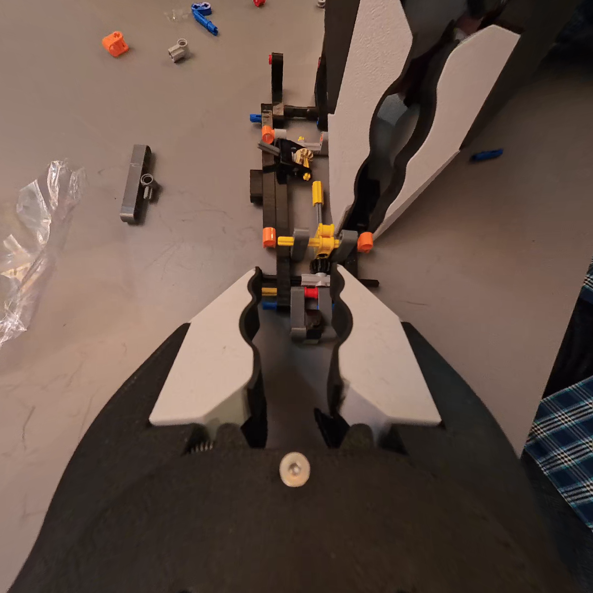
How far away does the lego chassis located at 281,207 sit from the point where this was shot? 15.8 cm
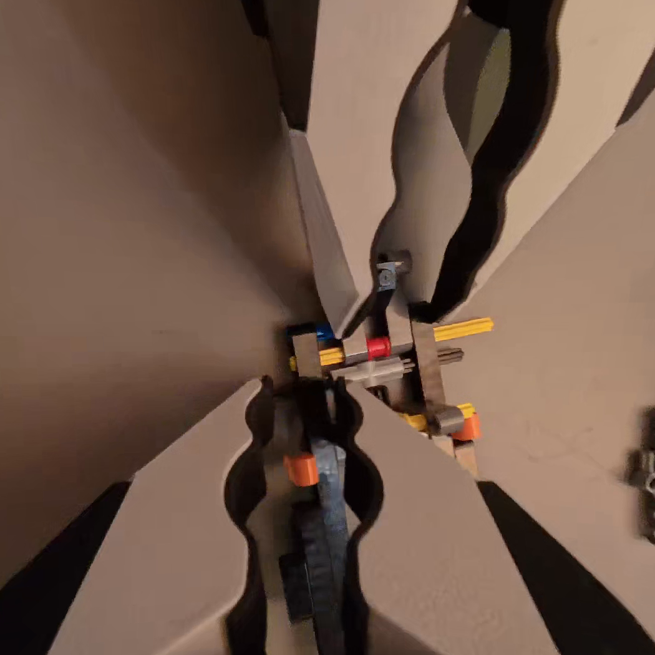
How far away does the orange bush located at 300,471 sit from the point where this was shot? 14.6 cm
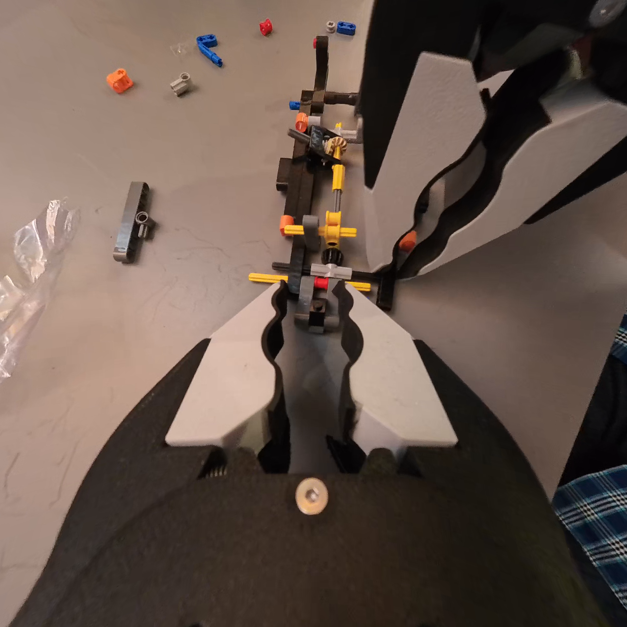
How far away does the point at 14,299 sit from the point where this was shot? 15.2 cm
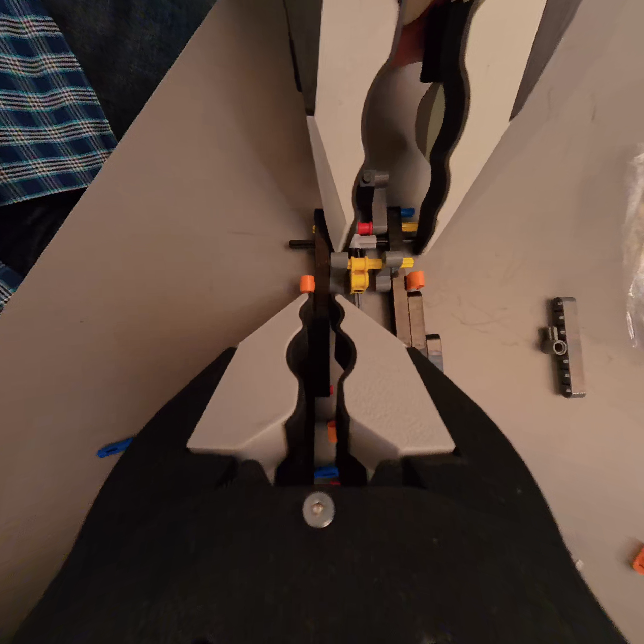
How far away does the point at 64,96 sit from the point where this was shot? 19.4 cm
